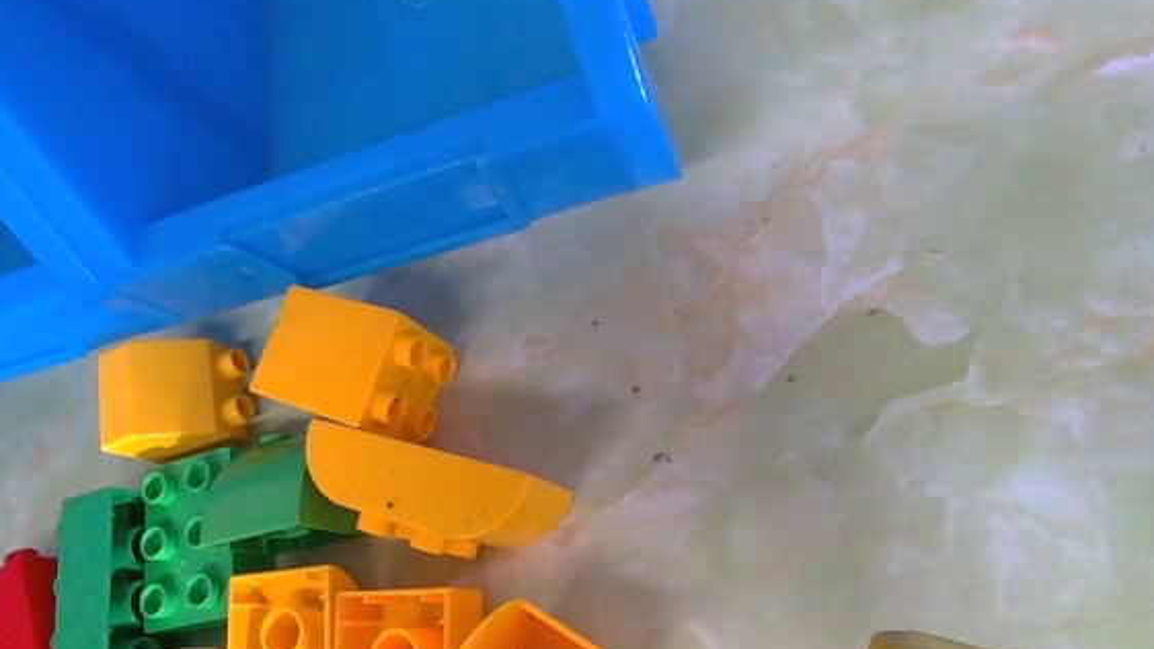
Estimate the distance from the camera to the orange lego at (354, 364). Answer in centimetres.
20.7
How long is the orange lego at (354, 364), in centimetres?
4.8
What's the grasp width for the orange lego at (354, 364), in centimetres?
3.1
